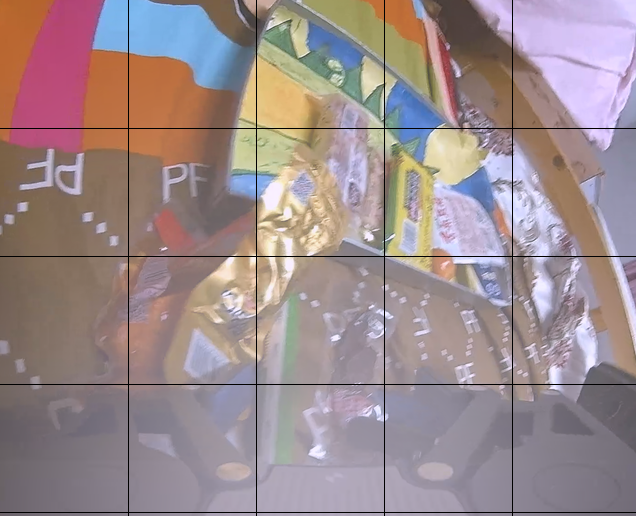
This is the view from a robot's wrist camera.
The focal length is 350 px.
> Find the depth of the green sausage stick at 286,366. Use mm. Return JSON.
{"answer_mm": 173}
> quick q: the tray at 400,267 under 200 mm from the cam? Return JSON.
{"answer": false}
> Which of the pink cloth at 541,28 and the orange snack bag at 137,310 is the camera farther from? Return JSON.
{"answer": "pink cloth"}
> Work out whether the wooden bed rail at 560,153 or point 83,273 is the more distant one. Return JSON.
{"answer": "wooden bed rail at 560,153"}
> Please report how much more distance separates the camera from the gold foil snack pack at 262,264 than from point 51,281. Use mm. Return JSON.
{"answer_mm": 52}
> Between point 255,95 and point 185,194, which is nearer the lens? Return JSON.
{"answer": "point 185,194"}
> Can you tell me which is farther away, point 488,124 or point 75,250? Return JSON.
{"answer": "point 488,124"}
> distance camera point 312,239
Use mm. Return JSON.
{"answer_mm": 177}
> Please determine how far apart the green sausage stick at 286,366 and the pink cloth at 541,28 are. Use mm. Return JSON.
{"answer_mm": 815}
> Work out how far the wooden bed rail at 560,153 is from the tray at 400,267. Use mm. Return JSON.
{"answer_mm": 546}
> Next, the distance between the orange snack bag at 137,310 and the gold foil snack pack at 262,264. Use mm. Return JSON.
{"answer_mm": 58}
